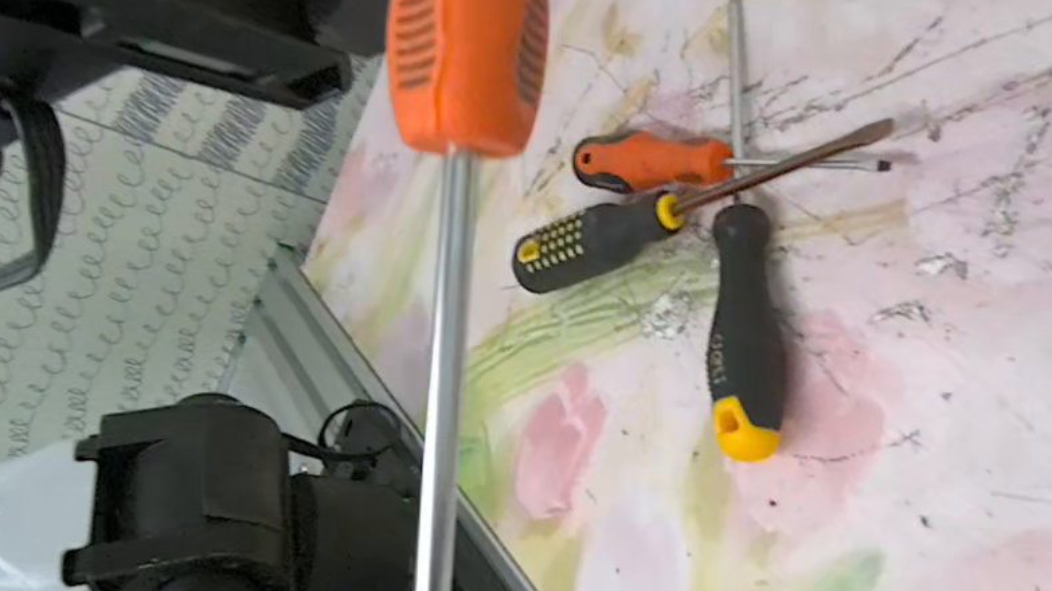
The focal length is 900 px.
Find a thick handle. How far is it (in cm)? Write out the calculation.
Position in the image: (749, 349)
Endpoints: (747, 203), (747, 461)
Span in pixels = 461 − 203 = 258 px
Actual span ≈ 8.9 cm
Distance from the camera = focal length × actual span ÷ span in pixels = 900 × 8.9 ÷ 258 = 31.0 cm
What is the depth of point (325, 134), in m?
0.676
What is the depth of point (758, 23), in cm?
37.6
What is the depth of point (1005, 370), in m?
0.269
